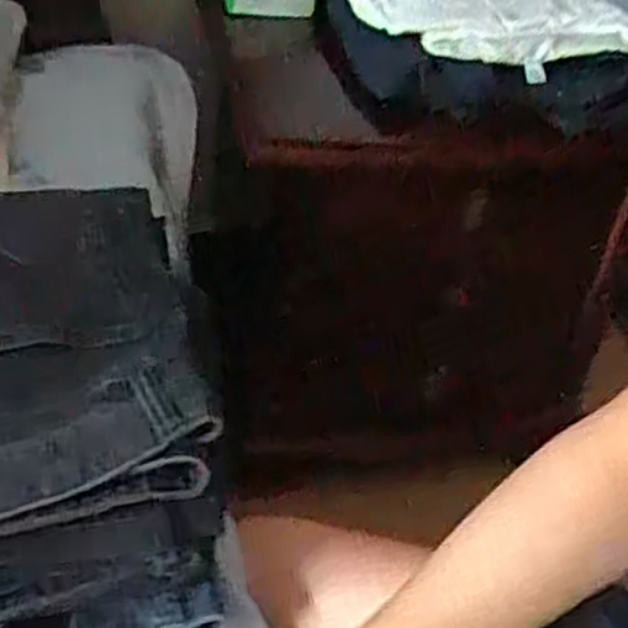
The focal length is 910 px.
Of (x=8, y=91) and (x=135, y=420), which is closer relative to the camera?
(x=135, y=420)

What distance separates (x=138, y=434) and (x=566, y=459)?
20.3cm

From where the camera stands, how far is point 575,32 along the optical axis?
0.918 metres

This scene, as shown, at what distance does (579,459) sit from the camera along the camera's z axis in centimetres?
43.0

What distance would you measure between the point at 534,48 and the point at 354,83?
7.10 inches

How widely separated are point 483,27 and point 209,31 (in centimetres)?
38.4

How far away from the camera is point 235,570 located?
53.0 cm

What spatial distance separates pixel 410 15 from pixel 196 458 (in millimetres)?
625

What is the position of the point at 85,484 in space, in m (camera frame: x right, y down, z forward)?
(-0.105, 0.078, 0.415)

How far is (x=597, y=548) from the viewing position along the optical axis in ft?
1.382

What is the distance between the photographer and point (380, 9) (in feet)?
3.048

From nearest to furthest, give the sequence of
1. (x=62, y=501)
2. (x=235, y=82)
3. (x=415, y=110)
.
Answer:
(x=62, y=501), (x=415, y=110), (x=235, y=82)

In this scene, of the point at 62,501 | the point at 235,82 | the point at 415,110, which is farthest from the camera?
the point at 235,82

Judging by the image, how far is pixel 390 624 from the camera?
41.2cm

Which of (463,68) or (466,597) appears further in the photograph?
(463,68)

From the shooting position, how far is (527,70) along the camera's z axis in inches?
34.71

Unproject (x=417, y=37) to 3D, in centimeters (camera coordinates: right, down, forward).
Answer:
(10.3, -27.7, 91.0)

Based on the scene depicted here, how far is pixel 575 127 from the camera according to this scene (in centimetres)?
87.6

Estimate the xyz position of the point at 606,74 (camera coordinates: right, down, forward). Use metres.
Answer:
(0.283, -0.232, 0.889)

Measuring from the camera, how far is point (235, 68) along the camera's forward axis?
1002 mm

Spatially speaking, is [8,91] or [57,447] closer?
[57,447]

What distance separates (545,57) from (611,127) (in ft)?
0.306

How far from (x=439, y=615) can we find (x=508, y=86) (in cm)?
59.1
